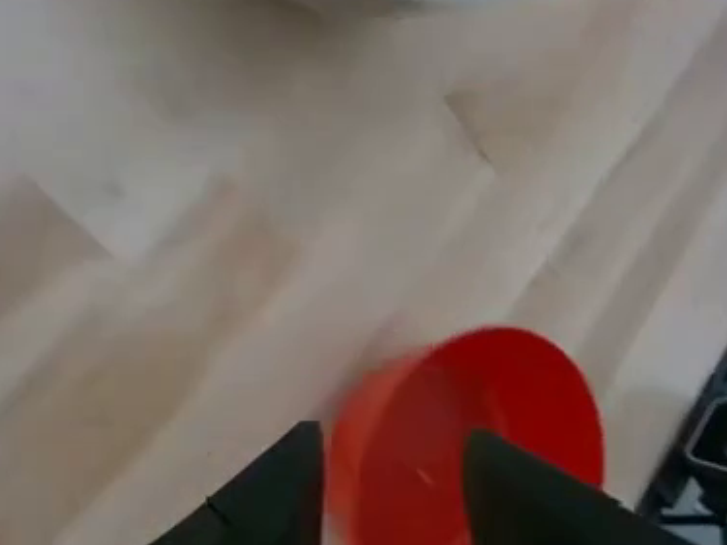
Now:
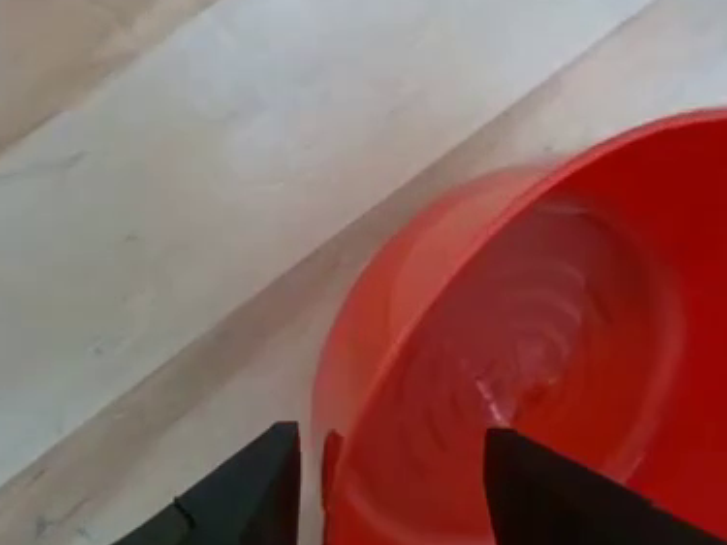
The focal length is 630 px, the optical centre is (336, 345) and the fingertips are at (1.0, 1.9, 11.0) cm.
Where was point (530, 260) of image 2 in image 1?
[421, 404]
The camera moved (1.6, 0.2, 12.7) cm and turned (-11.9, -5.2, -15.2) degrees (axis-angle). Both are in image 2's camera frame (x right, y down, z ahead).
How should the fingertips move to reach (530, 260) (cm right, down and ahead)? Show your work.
In image 1: (421, 404)
Lens distortion: small
With the camera's turn undone = (421, 404) rotated by (11.9, 5.2, 15.2) degrees = (478, 302)
Disparity in x = 478 - 530 = -52 px
Pixels from centre = 478 - 336 = 142 px
Depth = (focal length * move right - pixels from centre * move ahead) / disparity = (630 * 1.6 - 142 * 12.7) / (-52) = (1008 - 1803.4) / (-52) = -795.4 / (-52) = 15.3 cm
Right of the camera = (x - centre x) * depth / focal length = (530 - 336) * 15.3 / 630 = 4.7 cm
Down from the camera = (y - centre y) * depth / focal length = (260 - 345) * 15.3 / 630 = -2.1 cm
Offset = (right, down, depth) - fingertips = (4.7, -2.1, 15.3) - (1.0, 1.9, 11.0) = (3.7, -4.0, 4.3) cm
Between the fingers? no
